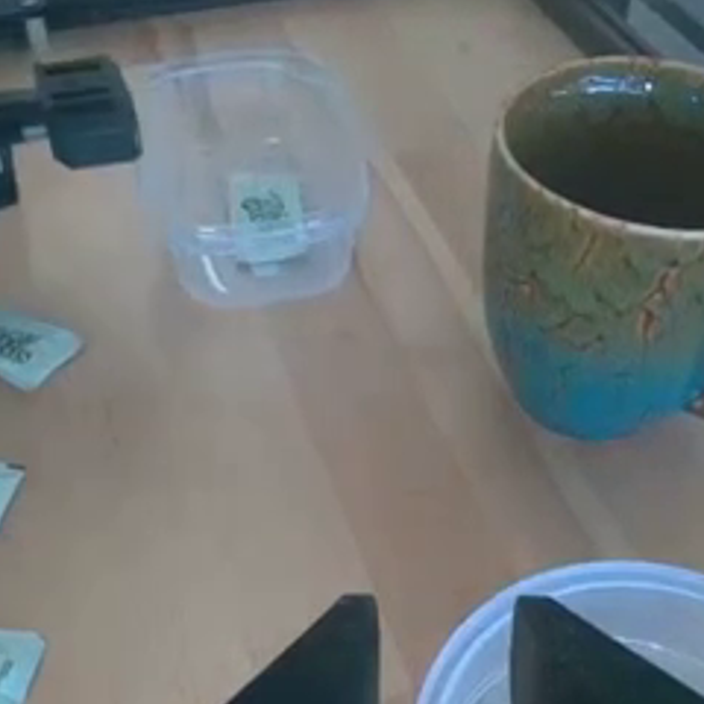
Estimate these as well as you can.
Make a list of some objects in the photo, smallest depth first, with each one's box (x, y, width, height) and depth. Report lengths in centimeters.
- white paper packet: [229, 173, 79, 103], 45.9 cm
- round clear plastic container: [138, 50, 232, 258], 48.3 cm

